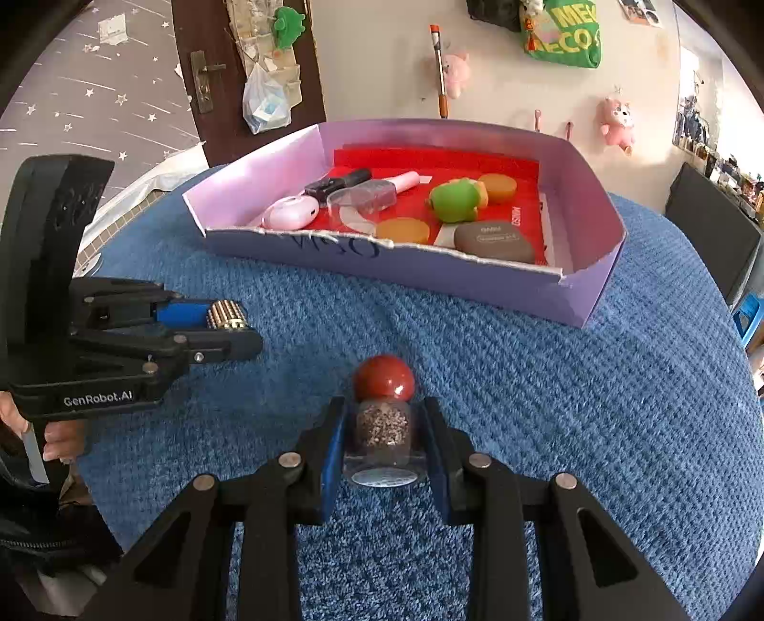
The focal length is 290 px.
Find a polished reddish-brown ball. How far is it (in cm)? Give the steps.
Pixel: (383, 376)
Opposite edges: (353, 378), (413, 377)
Size in pixels = sqrt((413 - 353)^2 + (378 - 377)^2) = 60 px
Real size ≈ 2.4 cm
Depth = focal length * real size / size in pixels = 290 * 2.4 / 60 = 11.6 cm
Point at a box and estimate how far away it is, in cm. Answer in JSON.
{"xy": [585, 233], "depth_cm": 15.6}
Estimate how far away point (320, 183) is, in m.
0.267
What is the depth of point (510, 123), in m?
0.937
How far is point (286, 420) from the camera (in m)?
0.129
